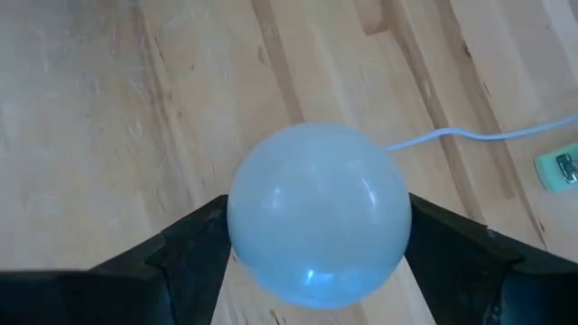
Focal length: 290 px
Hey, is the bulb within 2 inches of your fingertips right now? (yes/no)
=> Yes.
